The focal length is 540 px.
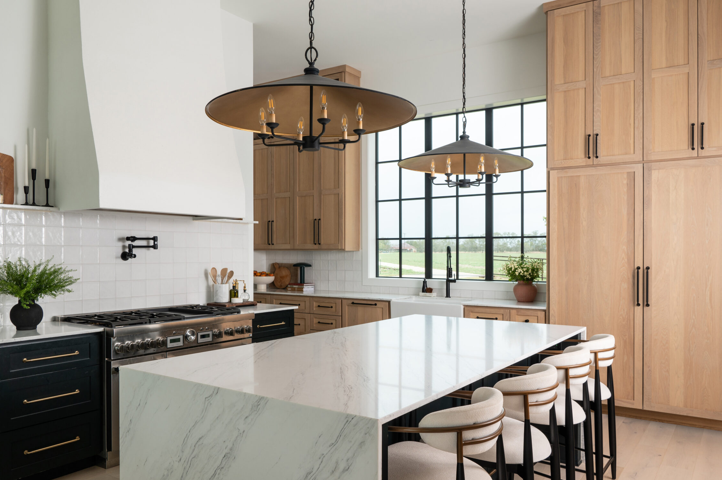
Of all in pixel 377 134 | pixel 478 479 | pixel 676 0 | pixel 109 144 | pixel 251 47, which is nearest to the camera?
pixel 478 479

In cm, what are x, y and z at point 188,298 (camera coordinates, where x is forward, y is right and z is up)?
(437, -140, -47)

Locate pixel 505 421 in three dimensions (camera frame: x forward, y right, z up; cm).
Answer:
(231, 63, -79)

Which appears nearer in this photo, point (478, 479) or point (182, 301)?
point (478, 479)

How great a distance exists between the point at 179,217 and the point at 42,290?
1.24 m

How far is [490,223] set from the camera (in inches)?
218

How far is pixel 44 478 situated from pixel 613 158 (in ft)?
14.7

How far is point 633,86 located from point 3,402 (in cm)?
472

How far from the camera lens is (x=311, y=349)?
2.53 metres

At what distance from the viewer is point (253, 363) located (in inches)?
87.3

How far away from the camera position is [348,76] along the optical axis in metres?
6.04

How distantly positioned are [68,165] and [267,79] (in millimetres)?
3431

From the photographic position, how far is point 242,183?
4292 mm

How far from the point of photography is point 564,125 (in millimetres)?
4445

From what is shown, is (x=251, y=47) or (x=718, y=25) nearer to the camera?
(x=718, y=25)

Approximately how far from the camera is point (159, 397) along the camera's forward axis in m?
2.02

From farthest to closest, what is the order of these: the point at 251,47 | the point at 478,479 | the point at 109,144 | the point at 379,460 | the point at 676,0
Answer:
the point at 251,47, the point at 676,0, the point at 109,144, the point at 478,479, the point at 379,460

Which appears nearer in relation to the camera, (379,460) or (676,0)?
(379,460)

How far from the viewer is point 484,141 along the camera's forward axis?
5613 mm

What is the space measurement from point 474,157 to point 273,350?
5.46ft

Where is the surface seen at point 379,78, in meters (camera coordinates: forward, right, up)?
(6.12, 0.21, 1.84)

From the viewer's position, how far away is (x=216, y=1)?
13.8ft

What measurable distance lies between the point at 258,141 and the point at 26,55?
3.44 m
